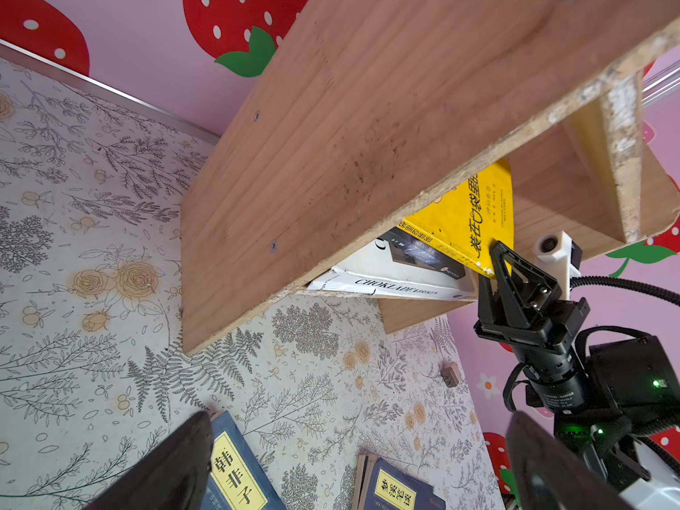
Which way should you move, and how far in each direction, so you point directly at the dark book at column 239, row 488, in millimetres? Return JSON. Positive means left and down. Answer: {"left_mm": 131, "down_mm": 269}
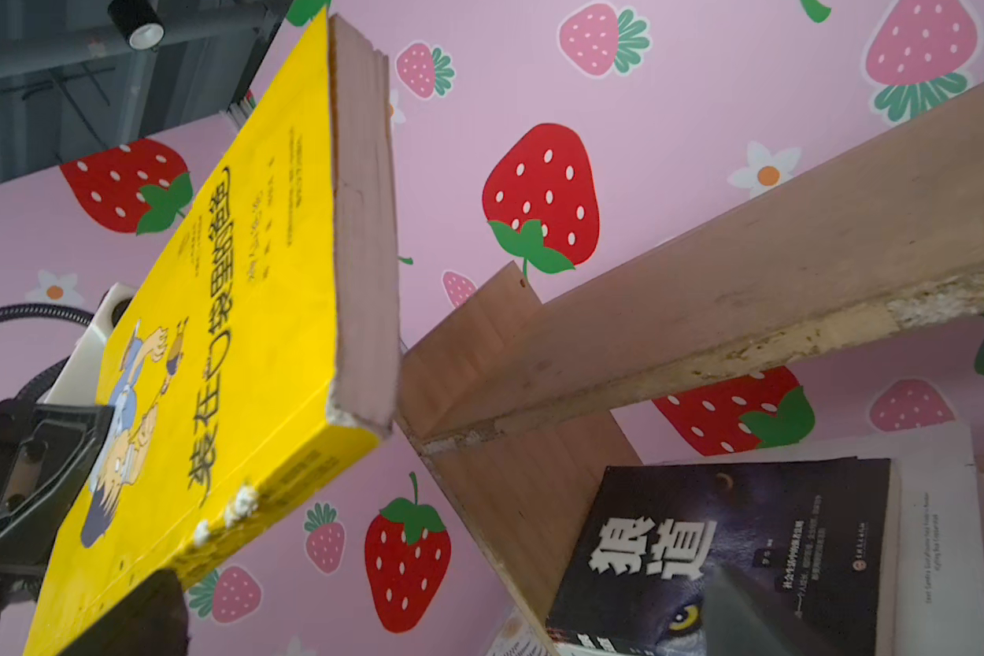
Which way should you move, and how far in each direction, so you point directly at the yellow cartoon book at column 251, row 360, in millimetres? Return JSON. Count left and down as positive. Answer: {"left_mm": 42, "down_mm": -23}
